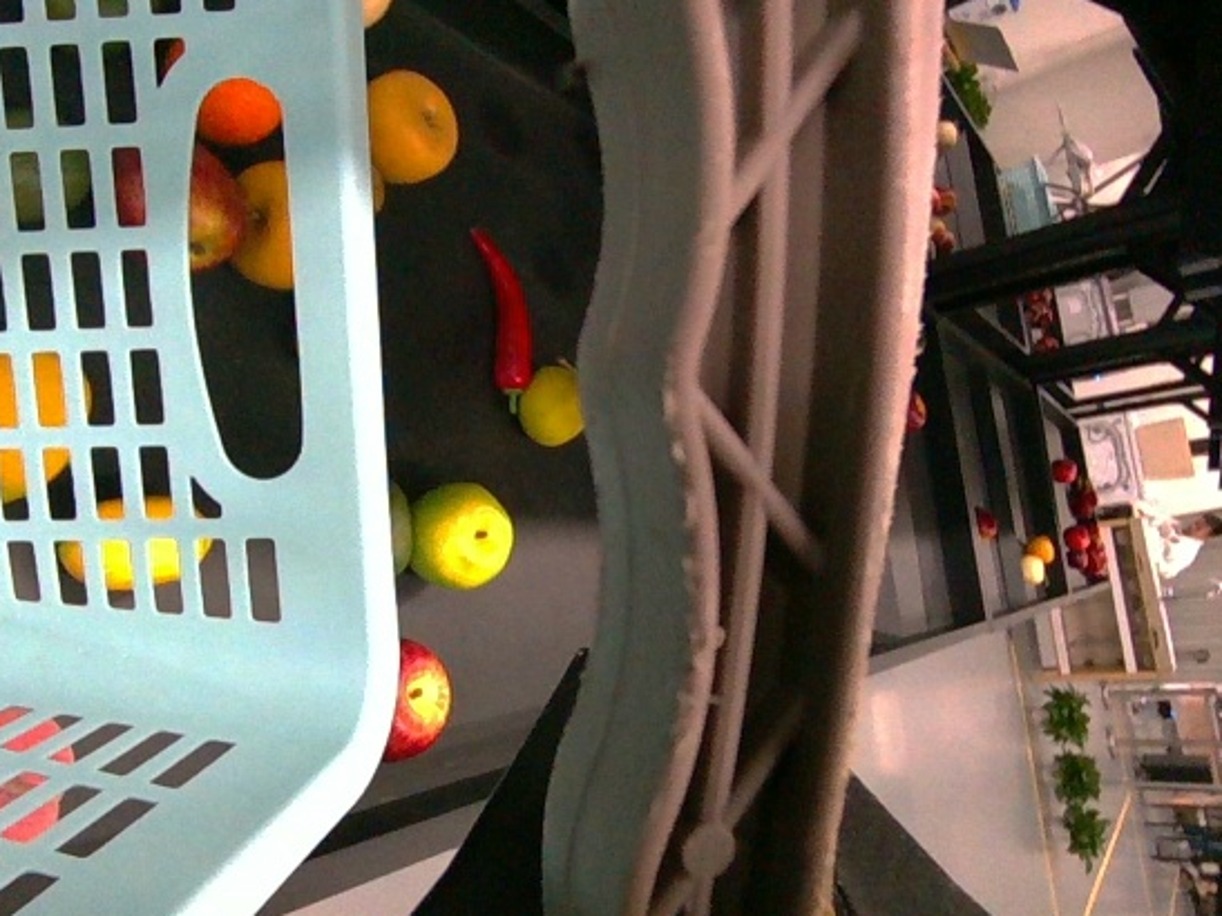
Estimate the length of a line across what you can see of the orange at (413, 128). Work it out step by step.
Real size ≈ 7.6 cm
Endpoints: (413, 72), (413, 182)
Size in pixels = 182 − 72 = 110 px
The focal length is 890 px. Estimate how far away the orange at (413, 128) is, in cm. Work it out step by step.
Depth = focal length × real size ÷ size in pixels = 890 × 7.6 ÷ 110 = 61.5 cm
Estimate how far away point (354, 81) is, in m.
0.212
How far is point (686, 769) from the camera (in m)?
0.062
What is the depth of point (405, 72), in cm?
63.6
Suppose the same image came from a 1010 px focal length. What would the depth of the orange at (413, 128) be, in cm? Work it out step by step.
Depth = focal length × real size ÷ size in pixels = 1010 × 7.6 ÷ 110 = 69.8 cm
